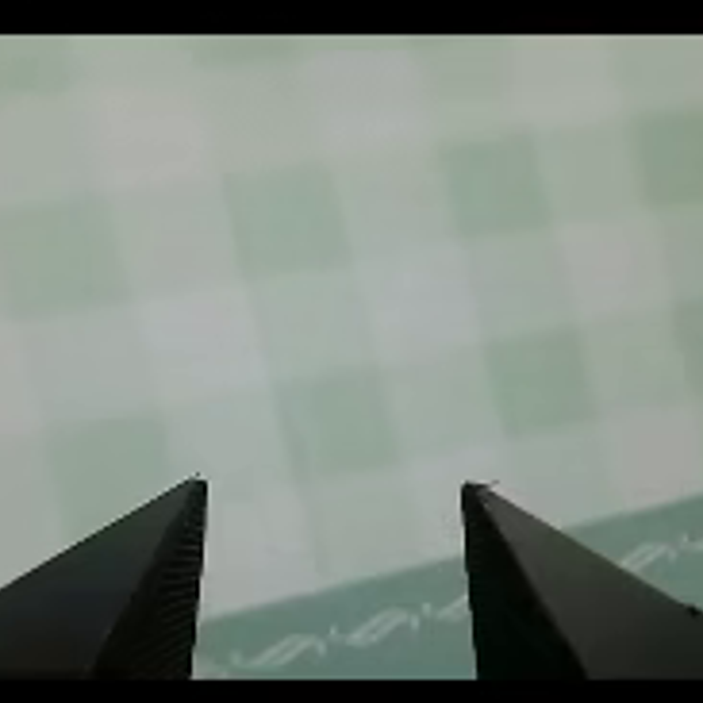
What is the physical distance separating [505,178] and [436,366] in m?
0.08

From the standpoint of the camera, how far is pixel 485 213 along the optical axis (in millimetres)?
348

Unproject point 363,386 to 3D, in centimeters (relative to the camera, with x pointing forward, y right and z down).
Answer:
(33.3, 0.4, 1.2)

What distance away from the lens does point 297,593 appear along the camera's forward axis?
1.062 ft

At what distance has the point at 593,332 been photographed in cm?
35.5

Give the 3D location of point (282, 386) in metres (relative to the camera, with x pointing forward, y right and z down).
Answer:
(0.326, -0.024, 0.012)

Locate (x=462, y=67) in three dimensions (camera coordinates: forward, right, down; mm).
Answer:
(349, 42, -107)

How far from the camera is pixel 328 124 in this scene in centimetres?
33.6

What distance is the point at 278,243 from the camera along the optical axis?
1.079ft

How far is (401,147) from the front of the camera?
1.123 ft

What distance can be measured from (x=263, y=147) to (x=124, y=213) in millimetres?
54

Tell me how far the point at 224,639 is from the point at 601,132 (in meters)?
0.24

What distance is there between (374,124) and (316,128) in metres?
0.02

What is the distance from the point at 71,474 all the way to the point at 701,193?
0.26 metres

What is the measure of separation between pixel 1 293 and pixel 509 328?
0.591 feet

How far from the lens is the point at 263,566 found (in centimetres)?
32.1

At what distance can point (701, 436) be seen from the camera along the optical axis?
0.36m

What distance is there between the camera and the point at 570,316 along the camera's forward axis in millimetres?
354
